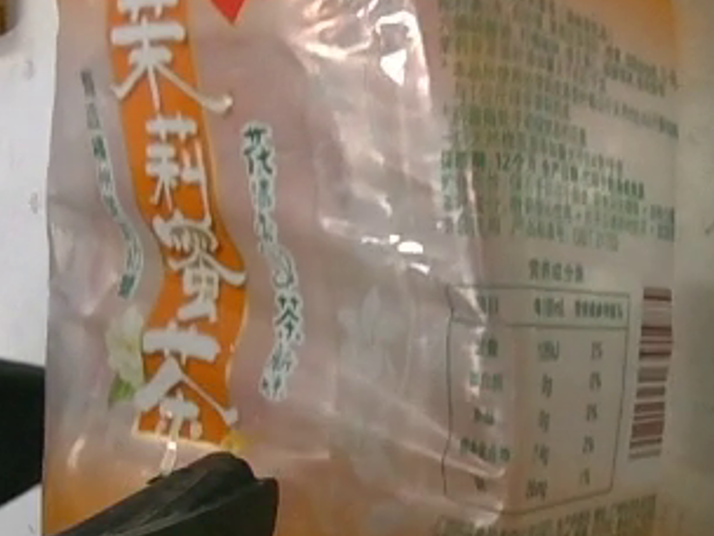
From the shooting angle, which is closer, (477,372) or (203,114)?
(477,372)

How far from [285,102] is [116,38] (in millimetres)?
38

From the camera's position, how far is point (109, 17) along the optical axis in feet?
0.565

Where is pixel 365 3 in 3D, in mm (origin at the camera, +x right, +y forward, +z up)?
(2, 137, 34)

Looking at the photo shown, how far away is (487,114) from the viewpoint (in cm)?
13.0

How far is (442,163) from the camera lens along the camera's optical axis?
0.130 meters

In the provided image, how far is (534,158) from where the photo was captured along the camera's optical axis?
135 mm

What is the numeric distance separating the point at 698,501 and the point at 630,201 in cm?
5.5

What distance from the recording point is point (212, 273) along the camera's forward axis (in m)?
0.162

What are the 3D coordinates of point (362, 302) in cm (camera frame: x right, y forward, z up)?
(0.1, 14.0, -0.5)

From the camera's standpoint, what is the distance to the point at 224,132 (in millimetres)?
156

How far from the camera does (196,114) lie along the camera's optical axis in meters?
0.159

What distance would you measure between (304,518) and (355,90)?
0.195 feet

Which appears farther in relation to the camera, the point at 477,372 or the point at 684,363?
the point at 684,363

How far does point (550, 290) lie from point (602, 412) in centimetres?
2.1

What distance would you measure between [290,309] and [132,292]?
0.039 meters

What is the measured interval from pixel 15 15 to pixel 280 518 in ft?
0.974

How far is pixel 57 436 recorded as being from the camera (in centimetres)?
19.4

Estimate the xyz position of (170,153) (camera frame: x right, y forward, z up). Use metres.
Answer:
(-0.027, 0.164, 0.017)

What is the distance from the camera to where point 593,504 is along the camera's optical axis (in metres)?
0.142
